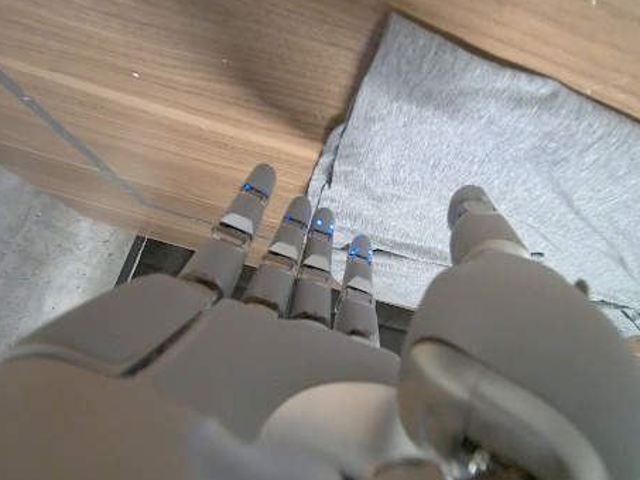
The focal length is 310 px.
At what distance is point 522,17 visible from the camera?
0.121 meters

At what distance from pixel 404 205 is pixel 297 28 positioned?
154 mm

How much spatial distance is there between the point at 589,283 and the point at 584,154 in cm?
21.7

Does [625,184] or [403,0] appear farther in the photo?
[625,184]

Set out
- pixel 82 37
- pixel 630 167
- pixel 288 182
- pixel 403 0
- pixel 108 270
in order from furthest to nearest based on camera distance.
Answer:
pixel 108 270 → pixel 288 182 → pixel 82 37 → pixel 630 167 → pixel 403 0

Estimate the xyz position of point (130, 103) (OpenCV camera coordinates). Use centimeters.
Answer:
(-14.6, -9.8, 25.5)

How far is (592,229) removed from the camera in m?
0.222

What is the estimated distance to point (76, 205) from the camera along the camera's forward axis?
59.9 centimetres

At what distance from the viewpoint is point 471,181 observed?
21.3 cm

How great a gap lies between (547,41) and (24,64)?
0.333 meters

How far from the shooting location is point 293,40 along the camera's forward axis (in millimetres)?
161

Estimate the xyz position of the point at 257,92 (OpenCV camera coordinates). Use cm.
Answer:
(-3.9, -8.6, 20.2)

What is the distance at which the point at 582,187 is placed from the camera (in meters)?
0.182

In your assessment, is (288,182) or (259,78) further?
(288,182)

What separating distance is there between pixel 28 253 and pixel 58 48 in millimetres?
515

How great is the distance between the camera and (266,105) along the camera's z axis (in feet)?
0.693

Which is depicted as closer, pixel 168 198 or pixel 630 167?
pixel 630 167

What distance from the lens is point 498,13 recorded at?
123 millimetres

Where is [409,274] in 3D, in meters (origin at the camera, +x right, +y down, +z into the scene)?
(0.121, 0.043, 0.414)

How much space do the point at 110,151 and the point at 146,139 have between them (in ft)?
0.249

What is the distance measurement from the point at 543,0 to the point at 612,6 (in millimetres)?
24

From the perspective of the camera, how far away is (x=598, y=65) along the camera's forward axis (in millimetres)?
129

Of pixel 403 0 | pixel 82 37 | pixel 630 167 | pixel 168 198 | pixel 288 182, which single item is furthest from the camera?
pixel 168 198
